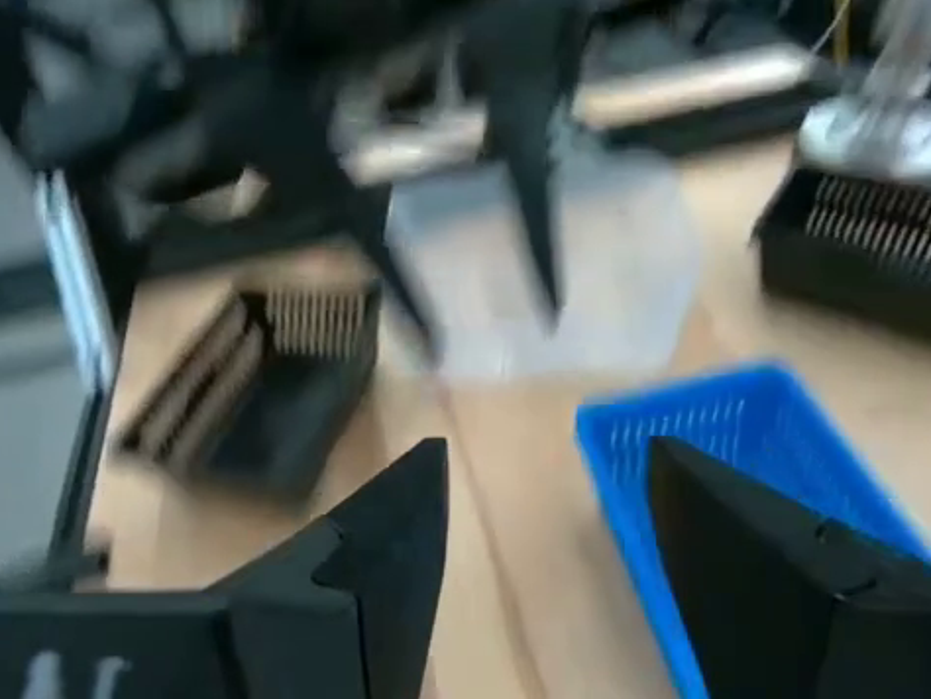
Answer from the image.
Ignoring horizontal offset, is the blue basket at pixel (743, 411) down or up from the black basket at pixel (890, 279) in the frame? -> down
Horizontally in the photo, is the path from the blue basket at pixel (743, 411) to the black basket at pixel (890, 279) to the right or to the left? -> right
